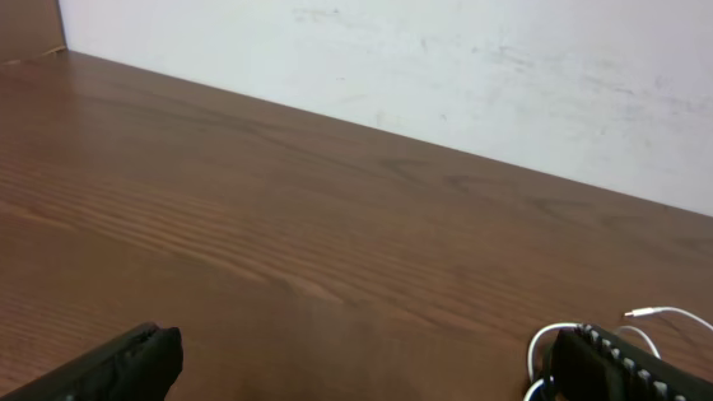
### What's the distance to the spot at [362, 52] from the camera position in cm? Roughly is fine. Number only.
55

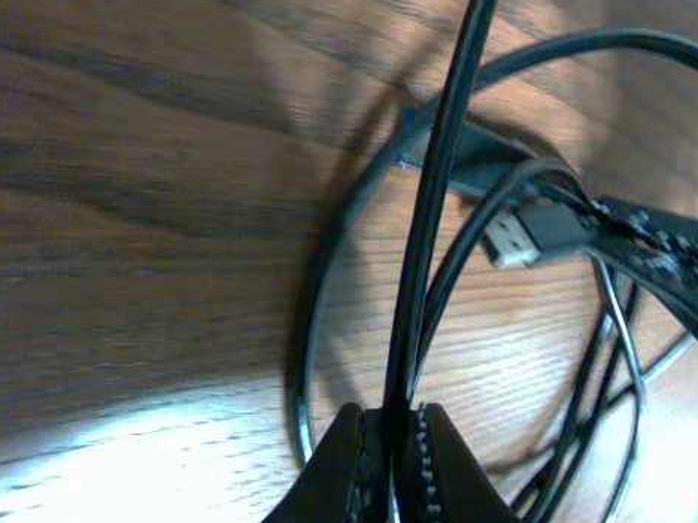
### What's the distance to the spot at [108, 170] from the camera position in cm? Roughly is fine. Number only.
7

